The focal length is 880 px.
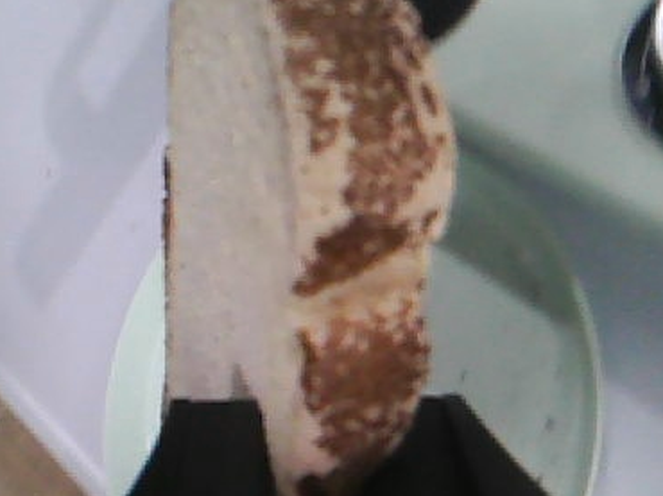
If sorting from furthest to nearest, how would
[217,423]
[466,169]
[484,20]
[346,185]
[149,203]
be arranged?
[149,203] > [466,169] > [484,20] > [217,423] > [346,185]

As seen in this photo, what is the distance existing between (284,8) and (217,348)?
0.054m

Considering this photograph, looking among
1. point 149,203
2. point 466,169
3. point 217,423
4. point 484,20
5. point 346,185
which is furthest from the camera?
point 149,203

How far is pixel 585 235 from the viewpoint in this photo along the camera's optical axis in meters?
0.291

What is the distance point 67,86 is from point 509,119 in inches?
9.92

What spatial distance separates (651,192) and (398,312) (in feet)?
0.531

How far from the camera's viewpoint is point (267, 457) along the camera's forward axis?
3.81 inches

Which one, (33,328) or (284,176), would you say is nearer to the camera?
(284,176)

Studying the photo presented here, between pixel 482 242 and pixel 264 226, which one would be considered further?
pixel 482 242

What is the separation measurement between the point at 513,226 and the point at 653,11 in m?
0.083

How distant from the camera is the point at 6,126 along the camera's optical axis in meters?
0.437

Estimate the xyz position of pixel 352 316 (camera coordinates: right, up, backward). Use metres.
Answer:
(0.002, -0.007, -0.085)

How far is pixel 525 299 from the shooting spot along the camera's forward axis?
0.290 metres

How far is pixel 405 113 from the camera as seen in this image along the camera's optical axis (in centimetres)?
8.1

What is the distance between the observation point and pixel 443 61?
0.264 meters

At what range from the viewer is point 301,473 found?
0.301ft

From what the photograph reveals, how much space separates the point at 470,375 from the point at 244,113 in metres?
0.216

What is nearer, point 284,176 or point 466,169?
point 284,176

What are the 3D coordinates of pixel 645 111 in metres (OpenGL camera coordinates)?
(0.081, 0.035, -0.231)

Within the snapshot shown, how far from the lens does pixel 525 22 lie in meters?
0.254

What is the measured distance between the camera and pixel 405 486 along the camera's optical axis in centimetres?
9.3

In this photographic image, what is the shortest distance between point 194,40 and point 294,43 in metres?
0.036

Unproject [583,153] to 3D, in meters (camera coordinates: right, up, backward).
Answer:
(0.067, 0.025, -0.238)
